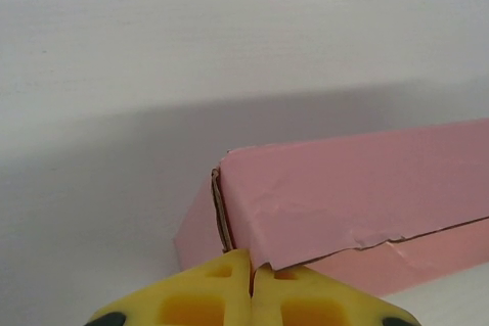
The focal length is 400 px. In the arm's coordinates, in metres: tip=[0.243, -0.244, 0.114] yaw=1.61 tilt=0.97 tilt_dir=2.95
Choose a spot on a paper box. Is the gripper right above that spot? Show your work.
Paper box: pixel (407, 177)
Where the gripper would land: (189, 300)
Error right in the image ~ 0.044 m
Error up in the image ~ 0.027 m
Image right, in the arm's axes = (cos(yaw), sin(yaw)) = (cos(1.61), sin(1.61)) = (-0.039, 0.999)
Image up, in the arm's axes = (-sin(yaw), cos(yaw)) = (-0.999, -0.039)
Move = error right * image right + error up * image up = 0.044 * (-0.039, 0.999) + 0.027 * (-0.999, -0.039) = (-0.029, 0.043) m
Target = tip + move = (0.243, -0.244) + (-0.029, 0.043) = (0.214, -0.201) m
Distance to move = sqrt((-0.029)**2 + 0.043**2) = 0.052 m
Lined up (within 0.02 m)? 0.052 >= 0.02, so no
